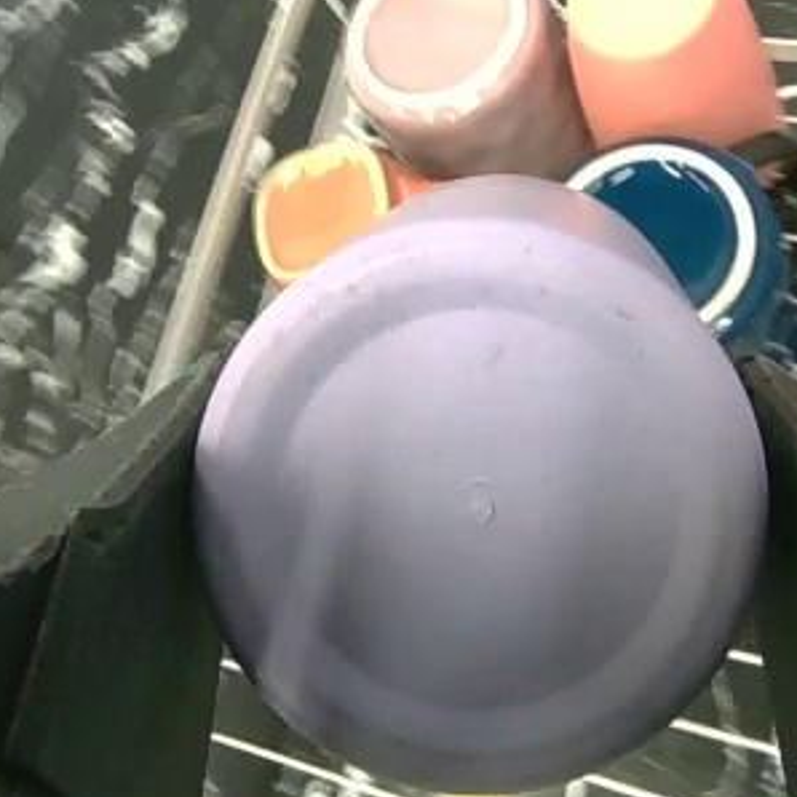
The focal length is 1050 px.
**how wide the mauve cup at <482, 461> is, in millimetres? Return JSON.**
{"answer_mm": 60}

